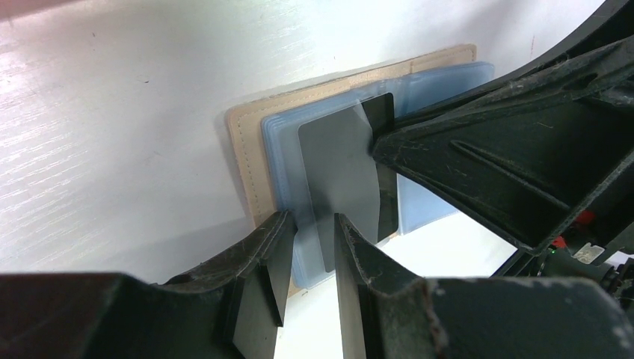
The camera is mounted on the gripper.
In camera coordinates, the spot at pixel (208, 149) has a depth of 12.7 centimetres.
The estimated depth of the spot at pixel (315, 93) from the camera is 14.3 centimetres.
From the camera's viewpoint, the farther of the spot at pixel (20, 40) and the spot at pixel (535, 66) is the spot at pixel (535, 66).
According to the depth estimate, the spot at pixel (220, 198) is 13.6 centimetres from the camera.
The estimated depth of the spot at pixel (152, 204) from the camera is 12.1 centimetres.
